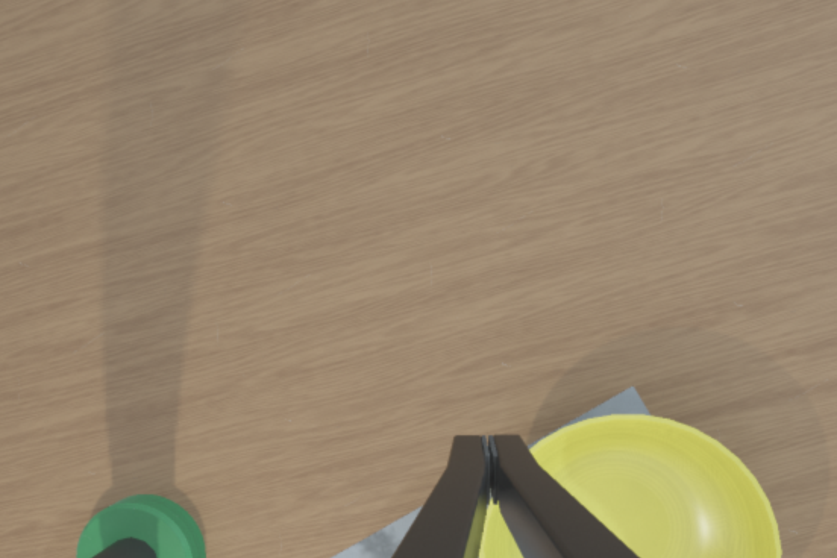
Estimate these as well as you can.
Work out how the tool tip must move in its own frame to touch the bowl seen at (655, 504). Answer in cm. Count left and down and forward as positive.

[-13.2, 11.0, 20.9]

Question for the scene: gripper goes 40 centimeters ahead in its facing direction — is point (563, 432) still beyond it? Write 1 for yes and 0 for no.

0

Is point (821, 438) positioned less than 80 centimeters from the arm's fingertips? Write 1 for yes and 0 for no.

1

